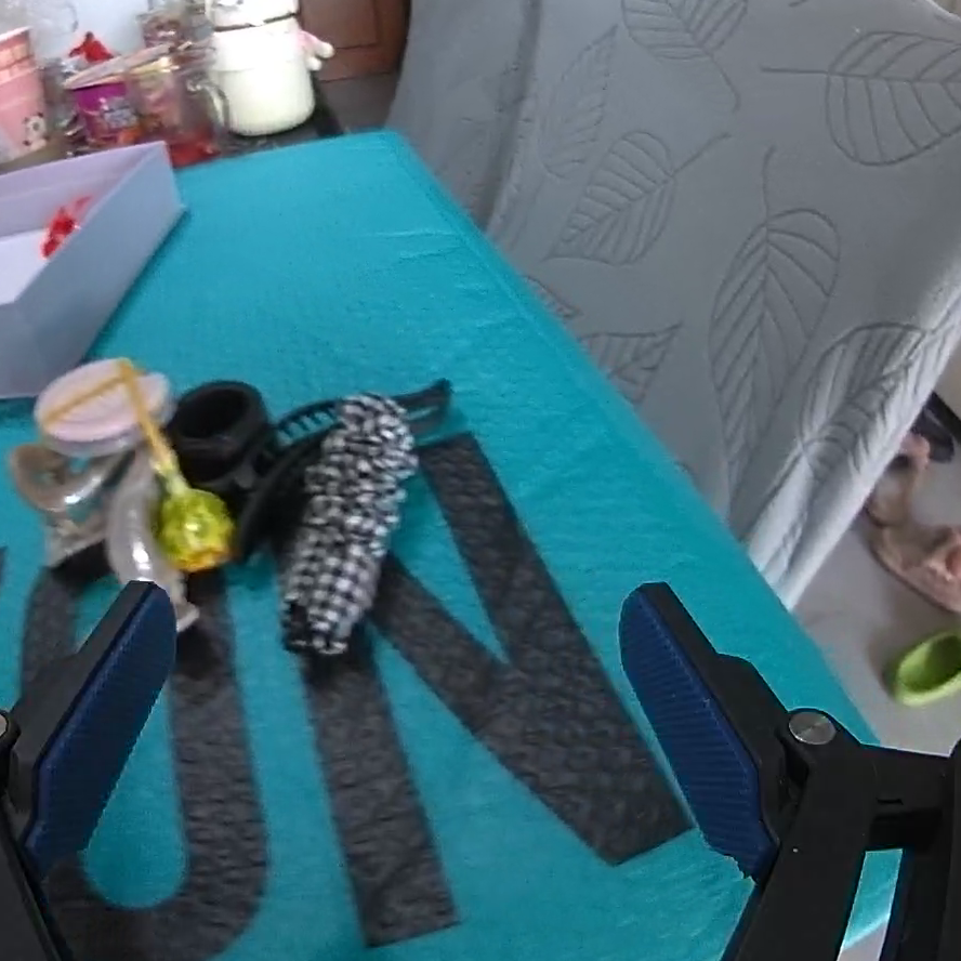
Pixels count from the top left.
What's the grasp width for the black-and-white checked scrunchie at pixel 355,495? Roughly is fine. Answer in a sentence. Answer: Side to side, the width of the black-and-white checked scrunchie at pixel 355,495 is about 3 centimeters.
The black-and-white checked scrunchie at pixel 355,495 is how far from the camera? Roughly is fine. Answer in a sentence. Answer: The black-and-white checked scrunchie at pixel 355,495 lies at roughly 22 centimeters from the camera.
